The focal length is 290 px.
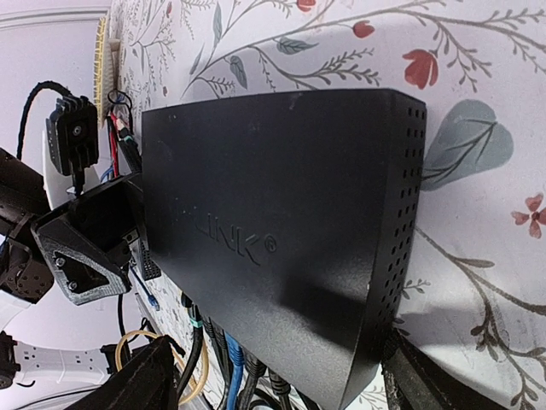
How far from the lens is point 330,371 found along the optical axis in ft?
0.257

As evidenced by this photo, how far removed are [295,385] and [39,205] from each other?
0.876 ft

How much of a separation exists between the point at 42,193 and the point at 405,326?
0.299 meters

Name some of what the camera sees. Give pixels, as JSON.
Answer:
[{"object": "teal band", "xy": [195, 324]}]

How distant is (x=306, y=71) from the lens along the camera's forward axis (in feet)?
0.336

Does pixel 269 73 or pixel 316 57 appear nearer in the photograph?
pixel 316 57

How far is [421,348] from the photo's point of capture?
8.2cm

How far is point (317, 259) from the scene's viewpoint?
0.076m

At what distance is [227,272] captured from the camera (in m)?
0.113

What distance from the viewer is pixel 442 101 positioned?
0.066 meters

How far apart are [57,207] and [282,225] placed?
0.668 feet

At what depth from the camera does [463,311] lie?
0.229 feet

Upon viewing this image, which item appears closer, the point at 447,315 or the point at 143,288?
the point at 447,315

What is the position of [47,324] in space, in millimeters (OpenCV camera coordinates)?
(-597, 317, 556)

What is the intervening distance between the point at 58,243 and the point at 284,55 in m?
0.172

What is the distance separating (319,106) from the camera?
0.069 meters

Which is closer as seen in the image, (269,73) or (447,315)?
(447,315)

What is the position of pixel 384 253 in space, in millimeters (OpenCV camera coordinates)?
(26, 12, 66)
